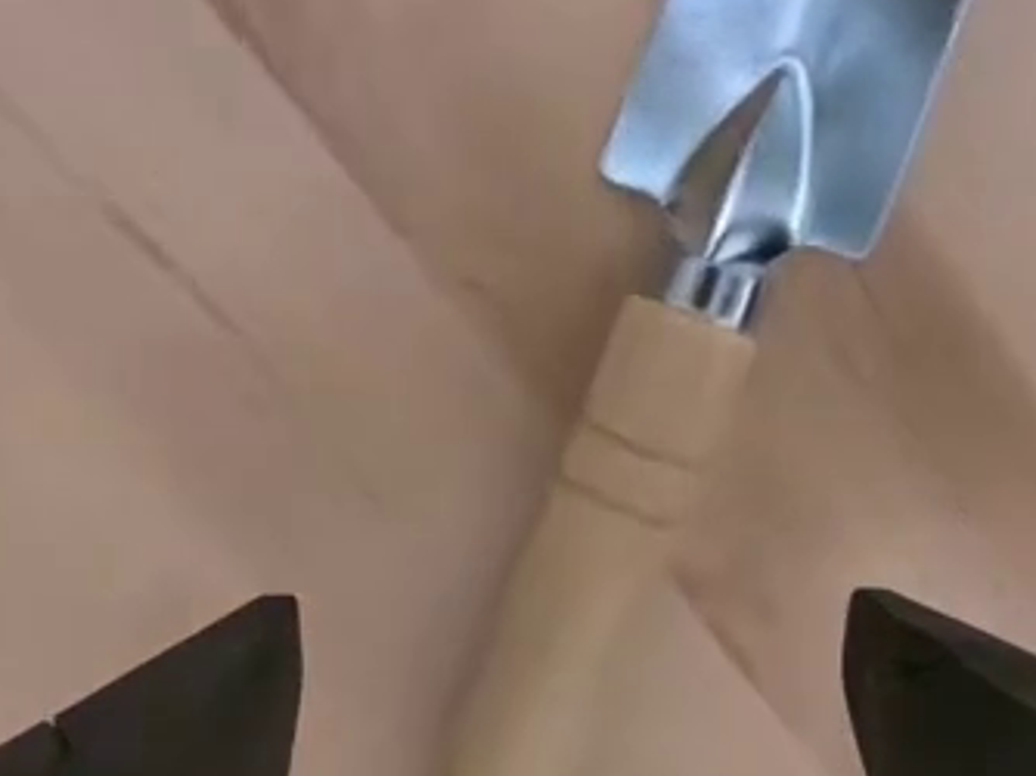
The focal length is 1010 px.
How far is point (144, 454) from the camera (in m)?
0.137
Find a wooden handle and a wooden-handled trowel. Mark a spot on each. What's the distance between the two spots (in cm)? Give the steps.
Wooden handle: pixel (671, 364), depth ≈ 11.6 cm
Wooden-handled trowel: pixel (783, 85), depth ≈ 11.4 cm
Difference across the image ≈ 3.4 cm
Depth difference = 11.6 - 11.4 = 0.2 cm
Total distance = √(difference across the image² + depth difference²) = √(3.4² + 0.2²) = 3.4 cm
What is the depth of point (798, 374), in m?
0.126
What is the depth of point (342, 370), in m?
0.131
